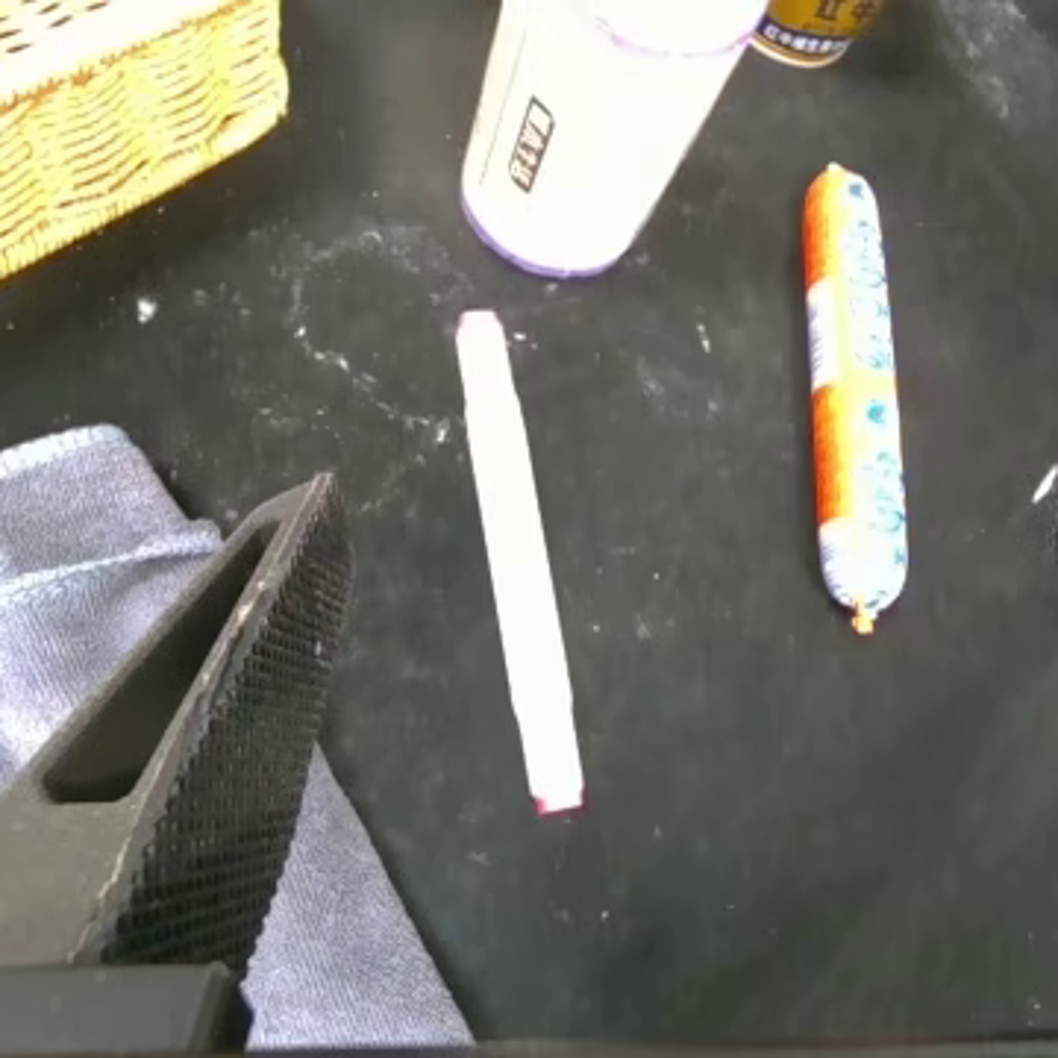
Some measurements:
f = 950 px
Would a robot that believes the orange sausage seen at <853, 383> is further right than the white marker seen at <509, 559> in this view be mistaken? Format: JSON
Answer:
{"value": "no"}
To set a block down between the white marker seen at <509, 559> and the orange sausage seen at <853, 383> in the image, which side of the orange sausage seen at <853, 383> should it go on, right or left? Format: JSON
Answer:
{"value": "left"}
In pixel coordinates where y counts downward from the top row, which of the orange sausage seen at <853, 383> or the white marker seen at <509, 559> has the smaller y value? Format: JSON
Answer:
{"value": "the orange sausage"}
